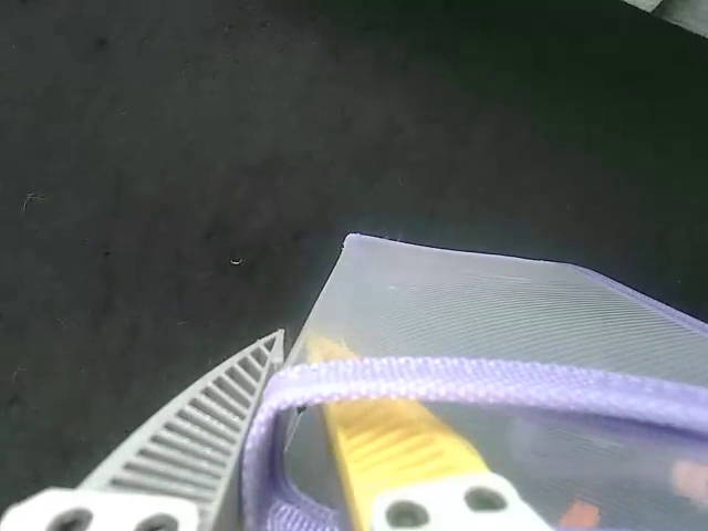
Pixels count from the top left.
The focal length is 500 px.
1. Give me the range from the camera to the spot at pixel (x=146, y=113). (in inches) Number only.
10
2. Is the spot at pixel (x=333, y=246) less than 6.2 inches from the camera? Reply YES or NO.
NO.
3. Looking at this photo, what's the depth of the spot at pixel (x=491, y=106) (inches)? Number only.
10
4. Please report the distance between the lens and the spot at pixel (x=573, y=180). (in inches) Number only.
10
